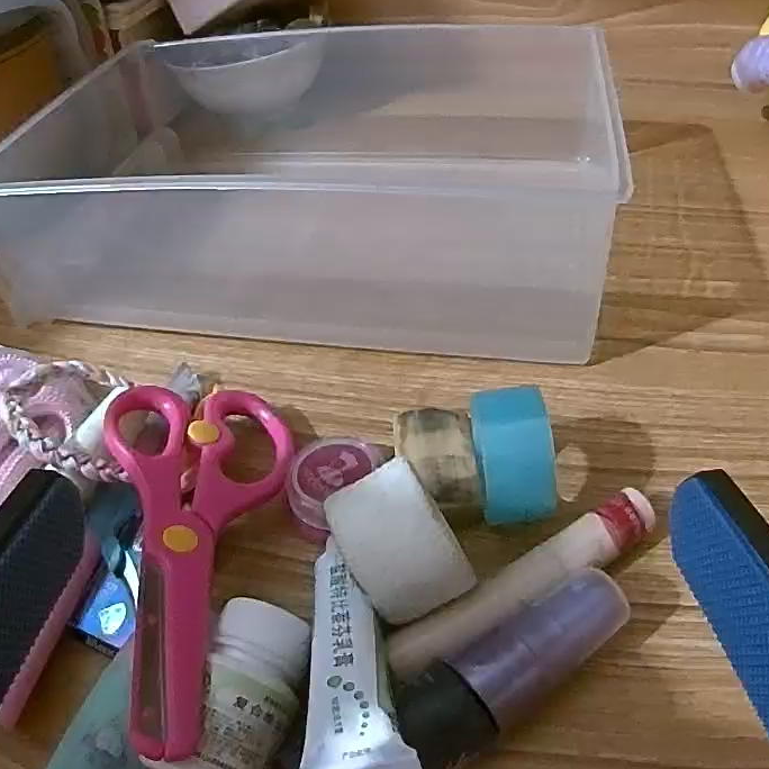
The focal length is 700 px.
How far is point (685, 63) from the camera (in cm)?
41.3
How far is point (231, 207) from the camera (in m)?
0.226
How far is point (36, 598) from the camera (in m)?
0.086
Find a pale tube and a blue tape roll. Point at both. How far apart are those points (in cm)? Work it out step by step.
Pale tube: pixel (623, 519), depth ≈ 17.1 cm
Blue tape roll: pixel (510, 428), depth ≈ 17.6 cm
Gap across the image ≈ 4.1 cm
Depth gap = 17.6 − 17.1 = 0.5 cm
Total distance = √(gap across the image² + depth gap²) = √(4.1² + 0.5²) = 4.1 cm
